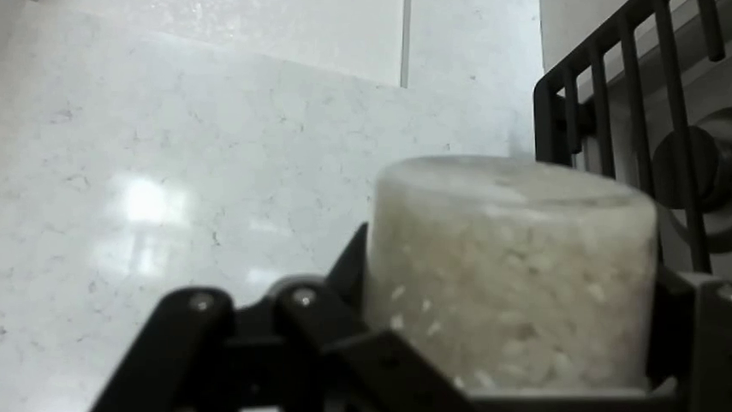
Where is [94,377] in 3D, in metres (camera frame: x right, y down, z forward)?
(-0.187, 0.117, 0.434)

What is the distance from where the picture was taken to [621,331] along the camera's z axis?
0.406 feet

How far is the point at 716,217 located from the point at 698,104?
100 mm

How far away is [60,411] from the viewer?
421 millimetres

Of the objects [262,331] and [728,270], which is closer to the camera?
[262,331]

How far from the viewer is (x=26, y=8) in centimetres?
50.2

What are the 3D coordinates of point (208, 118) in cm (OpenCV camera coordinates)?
(-13.2, -7.3, 52.2)

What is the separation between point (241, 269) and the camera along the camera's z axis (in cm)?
49.1

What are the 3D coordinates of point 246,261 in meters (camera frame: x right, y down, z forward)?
(-0.094, 0.043, 0.494)

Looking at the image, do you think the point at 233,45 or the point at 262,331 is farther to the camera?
the point at 233,45

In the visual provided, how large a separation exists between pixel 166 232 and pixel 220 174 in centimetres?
6.5

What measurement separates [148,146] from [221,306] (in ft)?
1.354

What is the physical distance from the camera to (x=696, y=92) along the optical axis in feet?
1.515

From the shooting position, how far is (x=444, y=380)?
8.9 cm

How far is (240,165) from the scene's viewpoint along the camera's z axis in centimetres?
51.8

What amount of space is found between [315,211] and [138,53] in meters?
0.200

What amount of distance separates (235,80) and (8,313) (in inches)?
9.86

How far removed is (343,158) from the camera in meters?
0.551

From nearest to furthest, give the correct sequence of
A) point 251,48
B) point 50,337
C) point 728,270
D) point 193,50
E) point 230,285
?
point 728,270 → point 50,337 → point 230,285 → point 193,50 → point 251,48

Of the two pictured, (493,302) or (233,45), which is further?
(233,45)

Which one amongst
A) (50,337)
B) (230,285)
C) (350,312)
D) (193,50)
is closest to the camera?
(350,312)

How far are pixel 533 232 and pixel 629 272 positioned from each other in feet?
0.075

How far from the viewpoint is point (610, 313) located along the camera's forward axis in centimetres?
12.2
